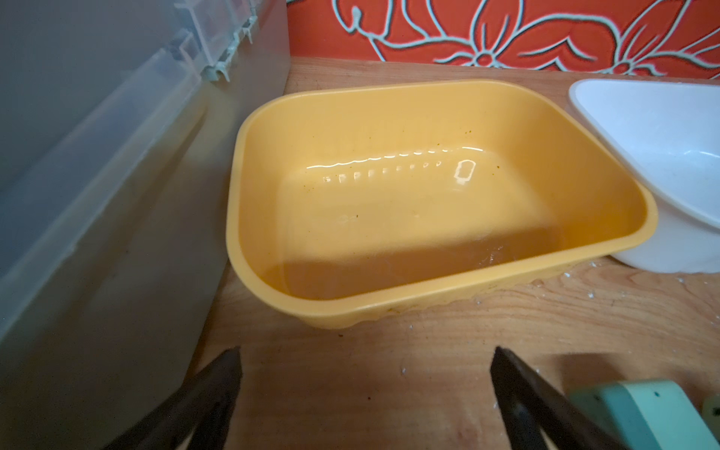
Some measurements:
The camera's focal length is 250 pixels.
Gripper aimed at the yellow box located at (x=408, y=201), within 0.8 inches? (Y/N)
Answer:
N
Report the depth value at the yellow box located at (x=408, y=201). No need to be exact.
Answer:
The depth is 9 inches.
